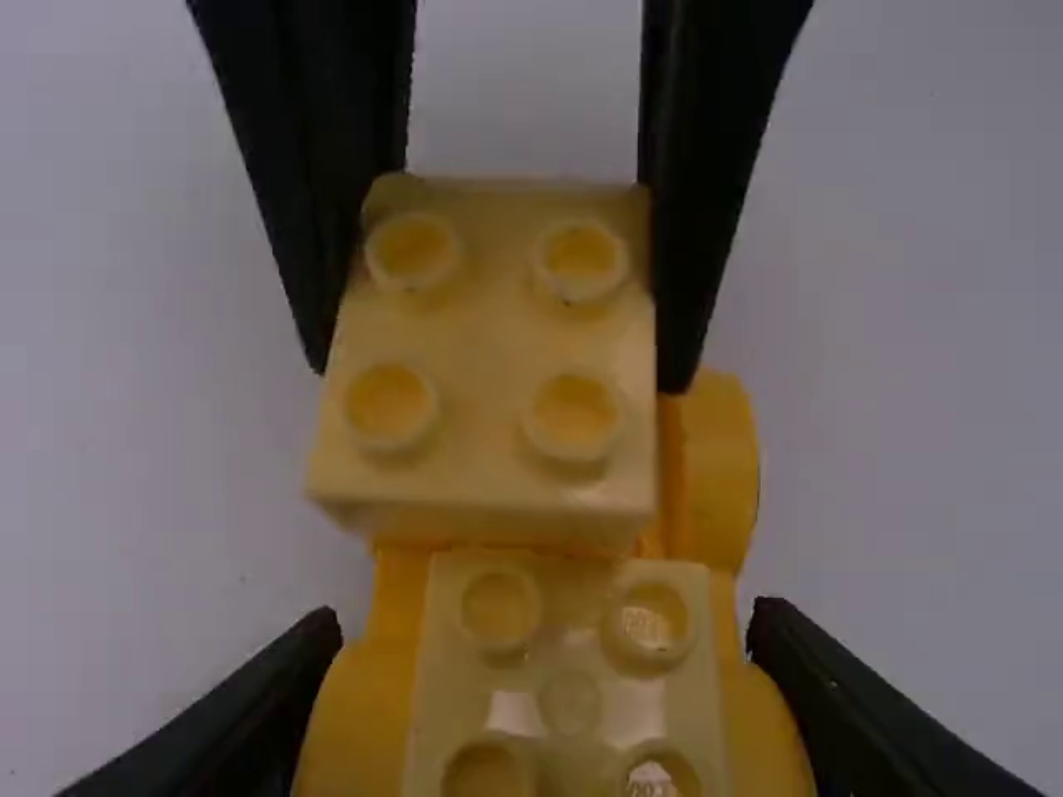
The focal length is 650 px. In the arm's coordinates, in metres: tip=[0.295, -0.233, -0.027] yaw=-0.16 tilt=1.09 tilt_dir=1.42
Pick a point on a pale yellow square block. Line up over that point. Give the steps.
Pale yellow square block: pixel (485, 445)
Spot straight below the gripper: (549, 640)
Gap right in the image ≈ -0.005 m
Gap up in the image ≈ 0.006 m
Image right, in the arm's axes = (cos(yaw), sin(yaw)) = (cos(-0.16), sin(-0.16)) = (0.987, -0.159)
Image up, in the arm's axes = (-sin(yaw), cos(yaw)) = (0.159, 0.987)
Move = gap right × image right + gap up × image up = -0.005 × (0.987, -0.159) + 0.006 × (0.159, 0.987) = (-0.004, 0.007) m
New position = tip + move = (0.295, -0.233) + (-0.004, 0.007) = (0.291, -0.226) m
Distance to move = √((-0.004)² + 0.007²) = 0.008 m
Lined up to begin with (within 0.02 m)? 0.008 < 0.02, so yes
